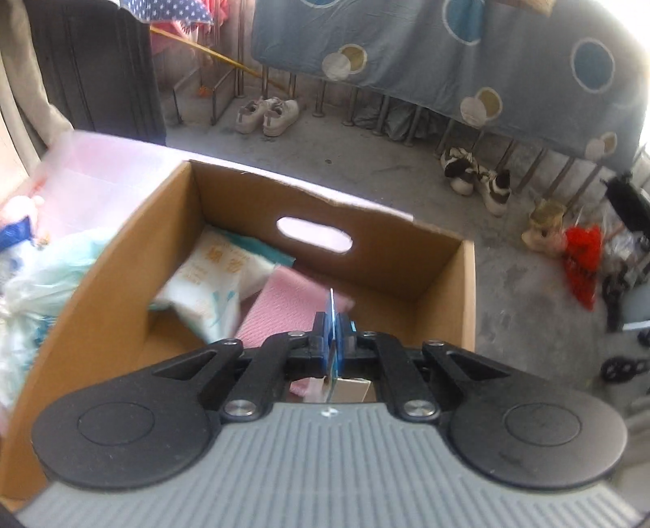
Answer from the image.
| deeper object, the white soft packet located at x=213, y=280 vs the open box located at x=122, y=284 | the white soft packet |
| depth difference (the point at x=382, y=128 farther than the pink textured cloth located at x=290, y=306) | 100.6 cm |
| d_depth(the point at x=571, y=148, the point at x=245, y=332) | 63.4 cm |
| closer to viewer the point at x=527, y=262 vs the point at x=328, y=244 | the point at x=328, y=244 |
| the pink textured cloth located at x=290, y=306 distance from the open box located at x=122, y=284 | 17.1 cm |
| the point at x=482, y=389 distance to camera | 6.0 cm |
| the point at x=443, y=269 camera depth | 29.7 cm |
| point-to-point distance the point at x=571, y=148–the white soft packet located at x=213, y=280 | 139.3 cm |
